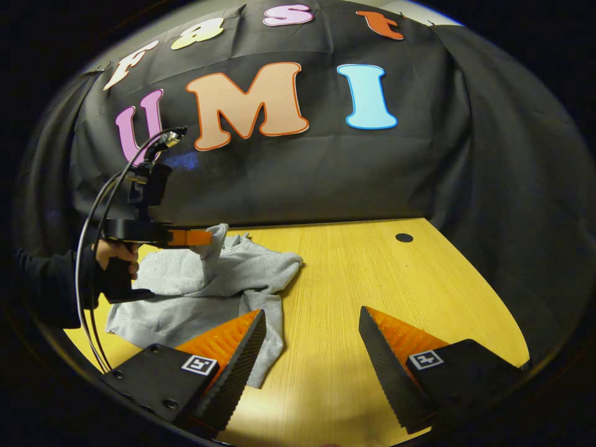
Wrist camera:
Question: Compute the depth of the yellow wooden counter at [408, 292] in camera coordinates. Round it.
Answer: The depth is 35 centimeters.

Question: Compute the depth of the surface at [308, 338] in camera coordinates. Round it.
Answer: The depth is 29 centimeters.

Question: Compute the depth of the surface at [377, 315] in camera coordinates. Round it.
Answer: The depth is 12 centimeters.

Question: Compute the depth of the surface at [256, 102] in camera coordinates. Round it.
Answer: The depth is 50 centimeters.

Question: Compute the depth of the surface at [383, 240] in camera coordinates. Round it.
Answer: The depth is 55 centimeters.

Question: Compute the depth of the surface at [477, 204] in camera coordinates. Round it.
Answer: The depth is 54 centimeters.

